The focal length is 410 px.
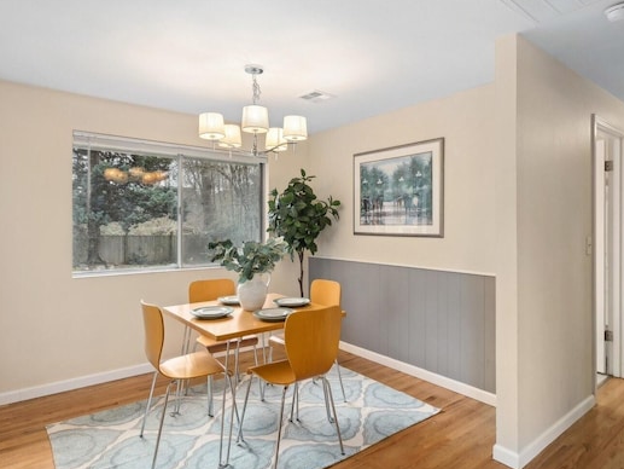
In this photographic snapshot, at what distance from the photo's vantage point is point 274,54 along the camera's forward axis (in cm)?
253

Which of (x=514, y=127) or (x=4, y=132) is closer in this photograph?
(x=514, y=127)

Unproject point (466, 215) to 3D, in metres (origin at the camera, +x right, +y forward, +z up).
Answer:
(1.24, 3.16, 0.15)

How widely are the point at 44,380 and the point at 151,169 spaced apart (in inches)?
75.0

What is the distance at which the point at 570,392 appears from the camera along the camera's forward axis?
8.60 feet

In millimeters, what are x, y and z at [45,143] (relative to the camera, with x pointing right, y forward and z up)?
(-2069, 3299, 715)

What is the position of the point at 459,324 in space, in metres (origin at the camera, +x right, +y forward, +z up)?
(1.18, 3.18, -0.72)

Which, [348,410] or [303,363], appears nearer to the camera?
[303,363]

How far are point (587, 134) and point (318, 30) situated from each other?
2040mm

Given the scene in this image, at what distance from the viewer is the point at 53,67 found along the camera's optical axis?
2.84 m

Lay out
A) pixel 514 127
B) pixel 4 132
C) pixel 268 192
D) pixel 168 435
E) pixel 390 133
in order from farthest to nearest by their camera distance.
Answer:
pixel 268 192
pixel 390 133
pixel 4 132
pixel 168 435
pixel 514 127

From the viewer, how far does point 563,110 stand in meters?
2.50

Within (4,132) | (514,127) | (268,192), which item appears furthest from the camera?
(268,192)

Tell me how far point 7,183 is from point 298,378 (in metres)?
2.64

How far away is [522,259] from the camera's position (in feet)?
7.14

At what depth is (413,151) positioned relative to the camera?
3.55 m

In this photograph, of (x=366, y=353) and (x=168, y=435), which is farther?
(x=366, y=353)

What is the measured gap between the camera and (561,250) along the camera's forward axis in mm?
2498

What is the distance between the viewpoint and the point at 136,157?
150 inches

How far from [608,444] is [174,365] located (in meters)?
2.67

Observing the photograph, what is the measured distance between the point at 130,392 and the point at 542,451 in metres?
2.96

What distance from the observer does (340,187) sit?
4394 millimetres

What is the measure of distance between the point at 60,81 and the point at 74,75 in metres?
0.22
